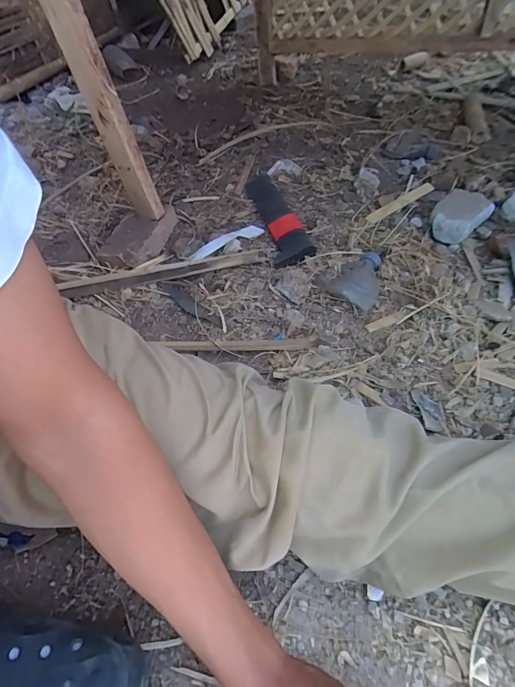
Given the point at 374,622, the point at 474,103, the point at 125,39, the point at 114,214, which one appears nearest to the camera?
the point at 374,622

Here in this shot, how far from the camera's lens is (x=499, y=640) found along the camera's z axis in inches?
13.68

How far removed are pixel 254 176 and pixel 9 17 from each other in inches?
33.90

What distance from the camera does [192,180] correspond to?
87.4 cm

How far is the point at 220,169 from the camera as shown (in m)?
0.892

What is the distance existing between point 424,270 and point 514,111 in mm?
705

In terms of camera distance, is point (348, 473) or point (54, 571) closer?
point (348, 473)

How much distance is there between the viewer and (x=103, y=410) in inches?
10.06

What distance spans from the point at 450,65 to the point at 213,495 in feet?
5.084

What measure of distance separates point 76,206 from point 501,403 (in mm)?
886

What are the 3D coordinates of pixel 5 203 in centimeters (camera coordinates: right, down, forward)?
(-13.8, -7.6, 20.5)

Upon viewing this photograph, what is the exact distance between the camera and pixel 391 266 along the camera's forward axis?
657 millimetres

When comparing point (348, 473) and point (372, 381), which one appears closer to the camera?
point (348, 473)

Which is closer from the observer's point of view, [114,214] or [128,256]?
[128,256]

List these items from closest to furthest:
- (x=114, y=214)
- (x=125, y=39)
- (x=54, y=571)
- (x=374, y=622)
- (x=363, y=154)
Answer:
(x=374, y=622), (x=54, y=571), (x=114, y=214), (x=363, y=154), (x=125, y=39)

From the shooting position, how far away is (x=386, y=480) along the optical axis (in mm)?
316

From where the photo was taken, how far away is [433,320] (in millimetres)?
573

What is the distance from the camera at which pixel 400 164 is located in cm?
88.6

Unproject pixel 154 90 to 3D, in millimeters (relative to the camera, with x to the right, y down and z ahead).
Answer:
(-315, -775, 1152)

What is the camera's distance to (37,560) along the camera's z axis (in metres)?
0.410

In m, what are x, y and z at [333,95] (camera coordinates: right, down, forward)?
(0.224, -0.727, 1.101)

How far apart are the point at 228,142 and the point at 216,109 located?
177mm

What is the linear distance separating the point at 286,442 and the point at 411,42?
129.1cm
